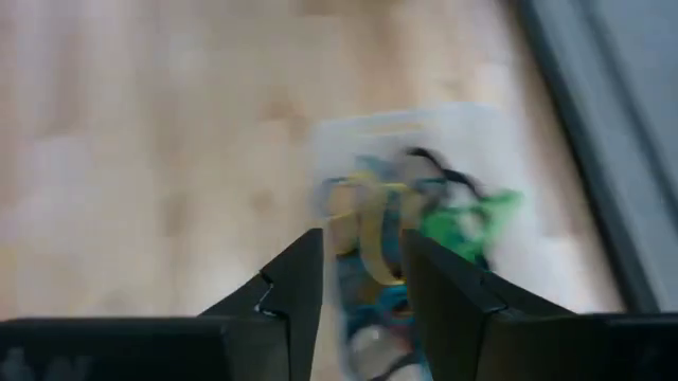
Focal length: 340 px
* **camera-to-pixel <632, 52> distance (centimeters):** 35.3
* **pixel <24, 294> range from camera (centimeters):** 24.5
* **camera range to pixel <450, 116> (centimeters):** 31.5
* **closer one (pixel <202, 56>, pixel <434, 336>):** pixel <434, 336>
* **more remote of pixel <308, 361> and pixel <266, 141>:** pixel <266, 141>
